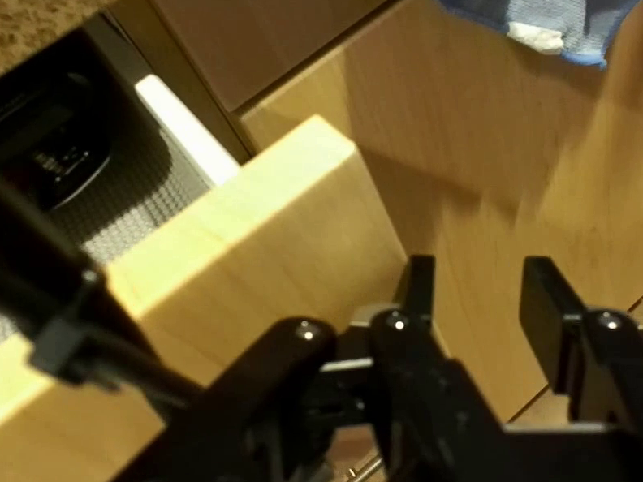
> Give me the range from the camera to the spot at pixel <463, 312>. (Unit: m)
That's 0.555 meters.
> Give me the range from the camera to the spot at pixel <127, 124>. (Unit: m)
That's 0.331 meters.
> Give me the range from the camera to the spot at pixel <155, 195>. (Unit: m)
That's 0.301 meters.
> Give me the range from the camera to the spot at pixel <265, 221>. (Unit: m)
That's 0.137 meters.
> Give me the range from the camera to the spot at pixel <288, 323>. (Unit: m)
That's 0.127 meters.
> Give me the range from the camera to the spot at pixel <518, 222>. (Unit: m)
That's 0.518 meters.
